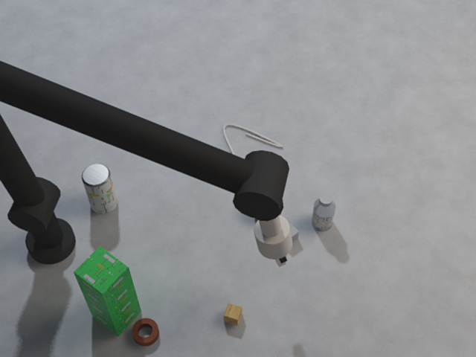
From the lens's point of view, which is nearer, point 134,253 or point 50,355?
point 50,355

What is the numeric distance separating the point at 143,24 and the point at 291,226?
0.814 metres

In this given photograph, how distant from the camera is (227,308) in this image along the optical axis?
5.039 ft

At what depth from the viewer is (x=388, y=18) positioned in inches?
82.34

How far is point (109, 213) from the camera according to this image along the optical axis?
1.714 m

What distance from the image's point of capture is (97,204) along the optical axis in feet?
5.493

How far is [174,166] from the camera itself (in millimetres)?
1222

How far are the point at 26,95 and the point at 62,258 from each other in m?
0.562

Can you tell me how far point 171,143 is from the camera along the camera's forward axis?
1.207 m

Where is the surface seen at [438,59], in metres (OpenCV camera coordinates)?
(0.560, -0.331, 1.994)

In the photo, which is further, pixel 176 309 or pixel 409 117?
pixel 409 117

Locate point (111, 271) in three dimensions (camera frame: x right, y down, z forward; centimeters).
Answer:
(-24.7, 18.1, 139.2)

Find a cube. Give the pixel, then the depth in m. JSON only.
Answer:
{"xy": [233, 314], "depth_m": 1.528}

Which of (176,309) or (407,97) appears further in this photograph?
(407,97)

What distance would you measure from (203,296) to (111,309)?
0.767ft

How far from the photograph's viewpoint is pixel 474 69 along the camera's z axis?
1971mm

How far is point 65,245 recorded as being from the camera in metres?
1.625

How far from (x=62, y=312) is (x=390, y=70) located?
108.0cm
